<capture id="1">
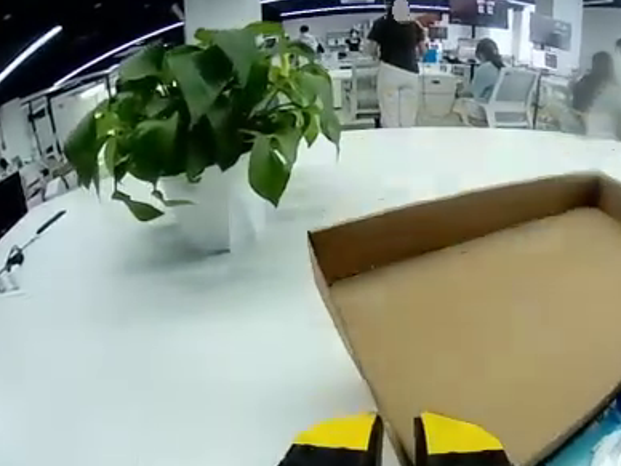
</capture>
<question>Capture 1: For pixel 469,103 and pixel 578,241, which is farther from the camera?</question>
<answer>pixel 469,103</answer>
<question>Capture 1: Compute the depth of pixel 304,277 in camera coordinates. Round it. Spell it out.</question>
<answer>thirty-nine centimetres</answer>
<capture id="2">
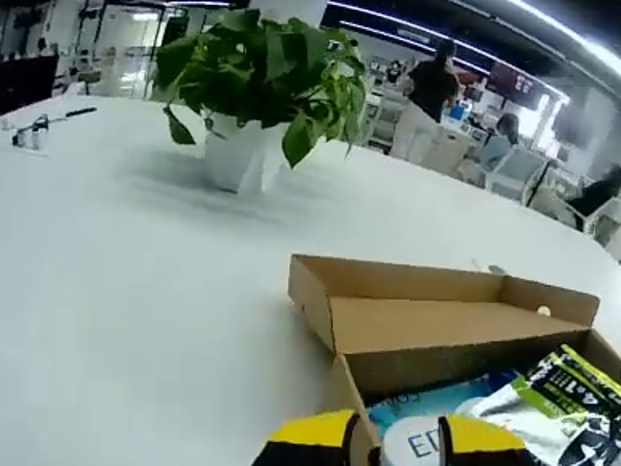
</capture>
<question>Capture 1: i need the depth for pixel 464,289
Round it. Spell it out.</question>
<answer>nineteen centimetres</answer>
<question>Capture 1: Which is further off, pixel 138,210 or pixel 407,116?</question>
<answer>pixel 407,116</answer>
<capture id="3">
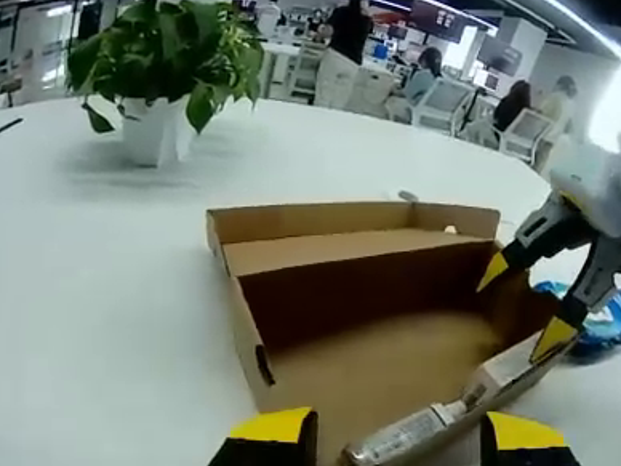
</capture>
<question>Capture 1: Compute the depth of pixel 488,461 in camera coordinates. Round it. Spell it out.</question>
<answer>six centimetres</answer>
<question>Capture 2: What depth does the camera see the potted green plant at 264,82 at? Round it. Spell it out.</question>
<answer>forty-two centimetres</answer>
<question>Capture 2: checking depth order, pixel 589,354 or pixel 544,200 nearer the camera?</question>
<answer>pixel 589,354</answer>
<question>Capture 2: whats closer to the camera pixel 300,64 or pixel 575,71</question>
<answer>pixel 300,64</answer>
